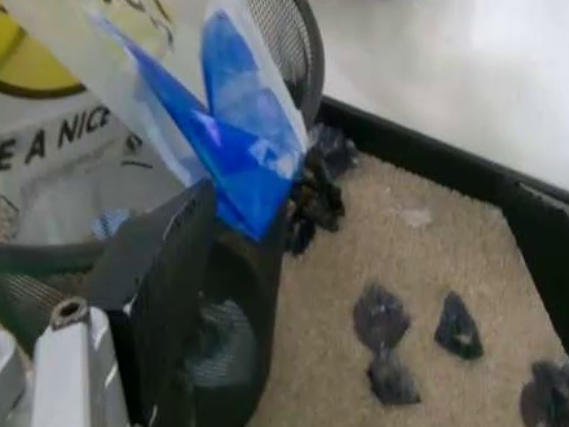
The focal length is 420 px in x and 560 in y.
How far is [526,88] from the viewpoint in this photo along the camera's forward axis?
0.444 meters

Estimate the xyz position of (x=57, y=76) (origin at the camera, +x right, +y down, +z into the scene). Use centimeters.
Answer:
(-13.8, -6.2, 26.3)

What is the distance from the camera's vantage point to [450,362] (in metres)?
0.426

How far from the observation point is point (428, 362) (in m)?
0.425

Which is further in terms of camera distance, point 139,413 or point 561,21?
point 561,21

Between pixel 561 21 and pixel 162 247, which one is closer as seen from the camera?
pixel 162 247

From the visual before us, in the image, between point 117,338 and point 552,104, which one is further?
point 552,104

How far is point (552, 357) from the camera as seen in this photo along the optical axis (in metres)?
0.432

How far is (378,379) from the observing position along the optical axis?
415mm

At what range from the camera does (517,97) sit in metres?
0.454

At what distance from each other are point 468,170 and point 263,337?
30.8 cm

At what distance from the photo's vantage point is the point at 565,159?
0.468 meters

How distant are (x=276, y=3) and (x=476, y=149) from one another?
0.329m

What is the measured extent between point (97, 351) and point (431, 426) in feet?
1.266

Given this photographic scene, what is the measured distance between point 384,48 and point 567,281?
1.387ft

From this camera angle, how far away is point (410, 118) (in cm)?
52.3

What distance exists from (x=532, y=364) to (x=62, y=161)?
45.4 centimetres

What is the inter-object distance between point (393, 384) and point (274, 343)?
0.401 ft

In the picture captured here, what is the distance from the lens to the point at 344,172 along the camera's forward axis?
0.551 m

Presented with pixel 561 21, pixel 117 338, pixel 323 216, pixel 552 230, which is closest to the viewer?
pixel 117 338

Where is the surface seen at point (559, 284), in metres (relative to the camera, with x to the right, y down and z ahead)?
(0.070, 0.013, 0.102)

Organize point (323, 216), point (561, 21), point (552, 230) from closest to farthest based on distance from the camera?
point (552, 230) < point (561, 21) < point (323, 216)

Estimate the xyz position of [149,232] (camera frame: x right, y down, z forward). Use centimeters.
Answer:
(-3.1, 0.3, 10.1)
